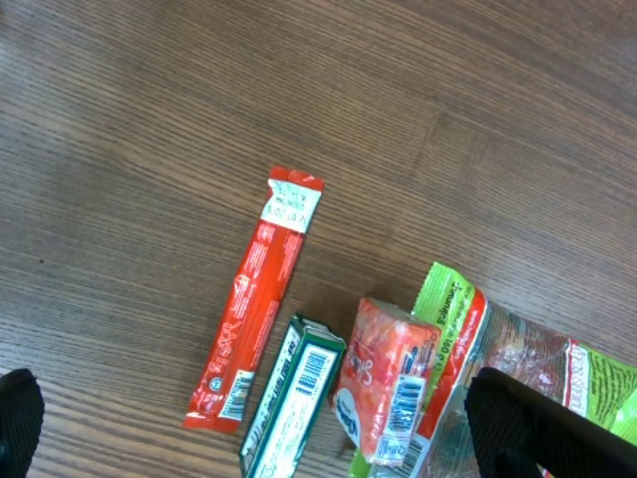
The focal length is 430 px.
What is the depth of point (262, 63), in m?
0.23
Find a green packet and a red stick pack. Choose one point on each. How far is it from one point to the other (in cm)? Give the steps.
Green packet: at (307, 364), depth: about 22.3 cm
Red stick pack: at (219, 397), depth: about 24.1 cm
Gap in the image plane: about 5.3 cm
Depth gap = 24.1 - 22.3 = 1.8 cm
Straight-line distance = sqrt(gap in the image plane^2 + depth gap^2) = sqrt(5.3^2 + 1.8^2) = 5.6 cm
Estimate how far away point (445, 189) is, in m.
0.26
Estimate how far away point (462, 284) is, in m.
0.26
